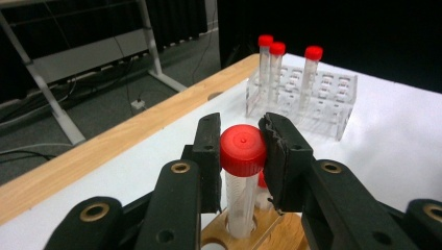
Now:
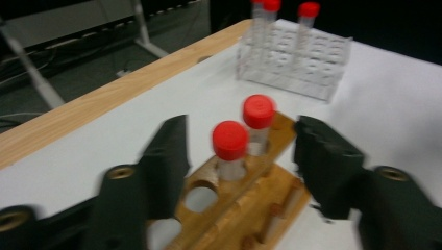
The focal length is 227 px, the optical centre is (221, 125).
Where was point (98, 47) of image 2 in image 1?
[114, 79]
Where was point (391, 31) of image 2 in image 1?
[399, 58]
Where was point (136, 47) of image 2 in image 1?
[149, 77]
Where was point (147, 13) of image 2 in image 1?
[160, 45]
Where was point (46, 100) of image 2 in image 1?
[64, 131]
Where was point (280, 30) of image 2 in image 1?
[287, 70]
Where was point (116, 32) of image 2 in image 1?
[131, 65]
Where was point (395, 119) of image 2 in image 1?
[410, 156]
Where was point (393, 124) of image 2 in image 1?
[408, 161]
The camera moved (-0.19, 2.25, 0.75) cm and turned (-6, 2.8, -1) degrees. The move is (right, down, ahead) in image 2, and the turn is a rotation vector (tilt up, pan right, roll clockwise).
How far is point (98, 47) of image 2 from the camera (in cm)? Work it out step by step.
Match in image 1: (114, 79)
Lens distortion: small
Corrected for the turn = (114, 79) rotated by (6, -2.8, 1) degrees = (98, 50)
Parallax in y = 50 - 47 = 3 px, too small to triangulate
Depth ~ 176.2 cm
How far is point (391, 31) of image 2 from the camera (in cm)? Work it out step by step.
Match in image 1: (399, 58)
Lens distortion: small
Corrected for the turn = (399, 58) rotated by (6, -2.8, 1) degrees = (389, 37)
Parallax in y = 37 - 31 = 6 px, too small to triangulate
Depth ~ 83.3 cm
